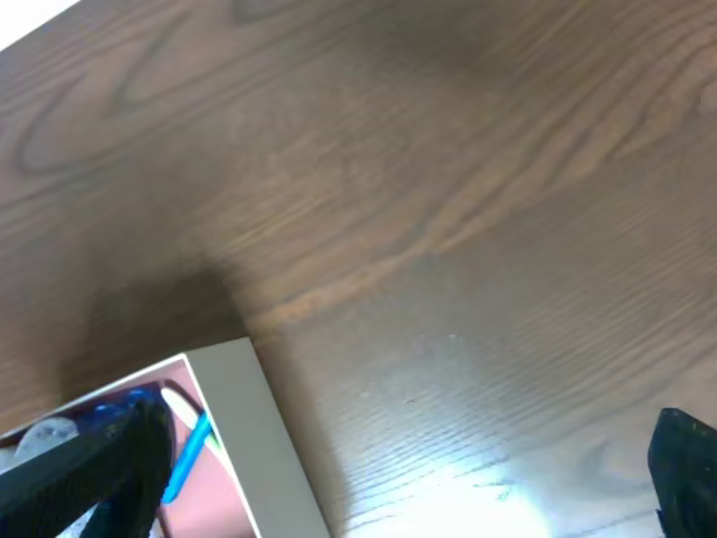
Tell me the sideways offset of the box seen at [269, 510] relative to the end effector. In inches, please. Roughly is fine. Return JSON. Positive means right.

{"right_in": -4}

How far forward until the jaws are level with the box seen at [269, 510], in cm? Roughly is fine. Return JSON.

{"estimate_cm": 15}

